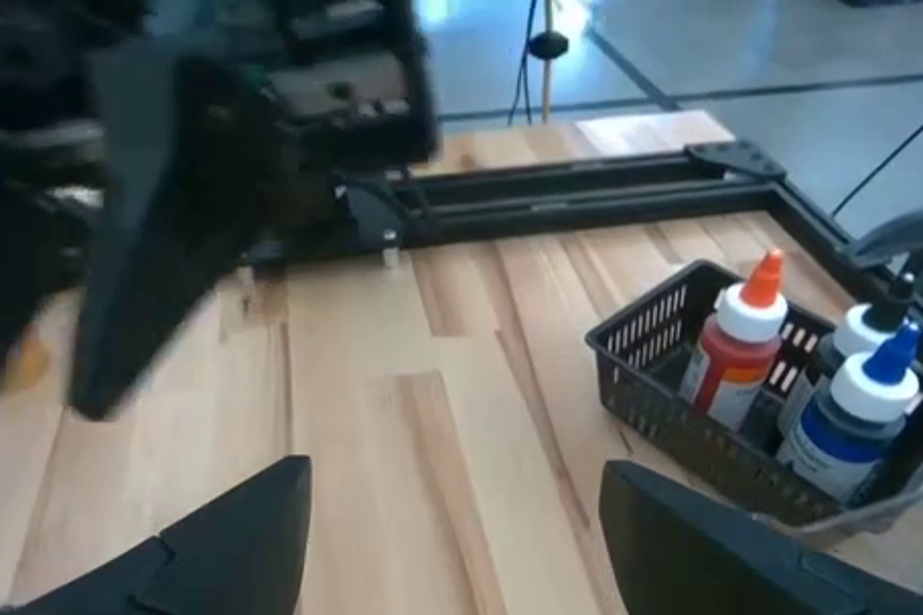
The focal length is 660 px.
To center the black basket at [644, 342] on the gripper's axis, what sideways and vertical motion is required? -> 12.8 centimeters right, 6.5 centimeters down.
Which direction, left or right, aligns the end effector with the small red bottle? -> Right.
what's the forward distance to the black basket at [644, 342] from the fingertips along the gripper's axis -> ~27.2 centimeters.
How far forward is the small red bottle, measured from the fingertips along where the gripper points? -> ~19.1 centimeters.
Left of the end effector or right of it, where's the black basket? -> Right.
